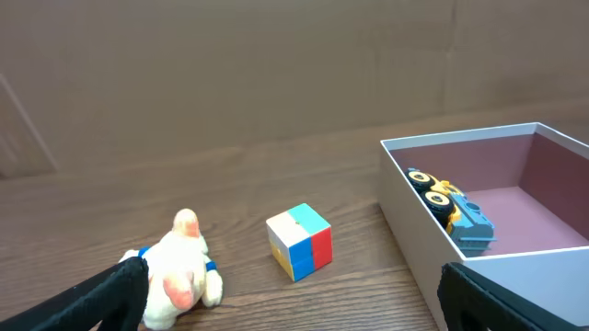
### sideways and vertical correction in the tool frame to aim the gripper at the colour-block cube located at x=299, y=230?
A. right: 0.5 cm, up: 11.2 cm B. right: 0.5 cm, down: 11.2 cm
B

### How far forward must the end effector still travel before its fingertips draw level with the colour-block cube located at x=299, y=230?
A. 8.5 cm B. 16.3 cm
B

